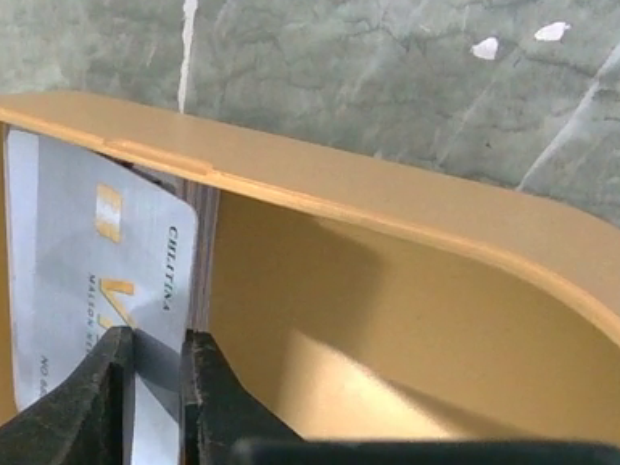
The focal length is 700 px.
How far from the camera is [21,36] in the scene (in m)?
0.197

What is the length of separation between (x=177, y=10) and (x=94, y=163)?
0.156 ft

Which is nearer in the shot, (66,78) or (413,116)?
(413,116)

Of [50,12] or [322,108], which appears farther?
[50,12]

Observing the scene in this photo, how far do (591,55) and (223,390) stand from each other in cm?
8.1

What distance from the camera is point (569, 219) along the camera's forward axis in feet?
0.385

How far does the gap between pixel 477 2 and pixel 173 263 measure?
2.84 inches

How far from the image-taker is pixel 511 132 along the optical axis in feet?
0.438

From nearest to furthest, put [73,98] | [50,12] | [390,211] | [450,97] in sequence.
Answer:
[390,211]
[450,97]
[73,98]
[50,12]

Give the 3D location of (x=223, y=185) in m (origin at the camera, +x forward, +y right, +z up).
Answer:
(0.114, -0.014, 0.008)

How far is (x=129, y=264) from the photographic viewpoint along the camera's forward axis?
0.139 m

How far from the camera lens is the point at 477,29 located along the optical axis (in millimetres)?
132

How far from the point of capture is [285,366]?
166mm

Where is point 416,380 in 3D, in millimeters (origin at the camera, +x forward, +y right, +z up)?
(149, 21, -31)

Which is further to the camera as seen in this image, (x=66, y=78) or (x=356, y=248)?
(x=66, y=78)

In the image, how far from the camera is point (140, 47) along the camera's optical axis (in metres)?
0.174

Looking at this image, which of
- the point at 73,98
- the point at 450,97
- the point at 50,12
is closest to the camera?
the point at 450,97

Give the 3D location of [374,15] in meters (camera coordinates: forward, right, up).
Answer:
(0.142, 0.012, 0.042)

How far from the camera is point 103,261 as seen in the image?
0.144 metres

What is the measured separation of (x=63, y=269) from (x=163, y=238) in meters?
0.036

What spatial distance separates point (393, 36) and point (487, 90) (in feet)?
0.069

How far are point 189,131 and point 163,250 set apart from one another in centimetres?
2.5

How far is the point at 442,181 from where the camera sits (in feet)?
0.418
